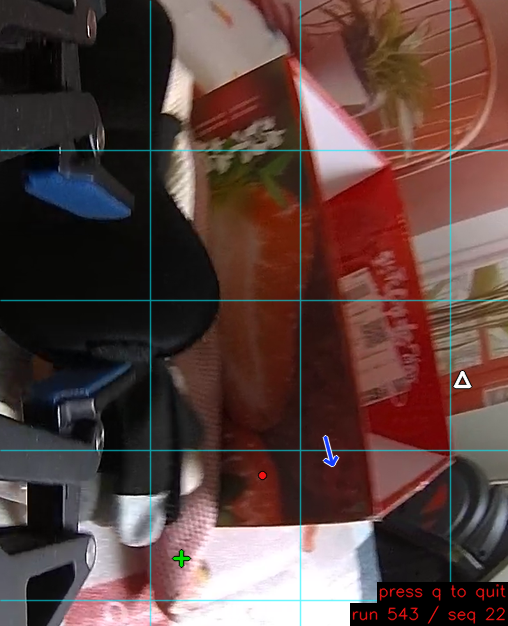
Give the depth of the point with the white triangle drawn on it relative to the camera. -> Approximately 1.04 m
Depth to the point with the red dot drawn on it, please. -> Approximately 0.31 m
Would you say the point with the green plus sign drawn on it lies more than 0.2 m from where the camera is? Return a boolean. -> True
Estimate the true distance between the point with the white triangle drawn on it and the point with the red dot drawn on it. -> Approximately 0.86 m
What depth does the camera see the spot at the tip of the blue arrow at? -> Approximately 0.29 m
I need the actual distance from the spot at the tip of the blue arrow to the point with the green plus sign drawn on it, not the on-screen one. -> Approximately 0.11 m
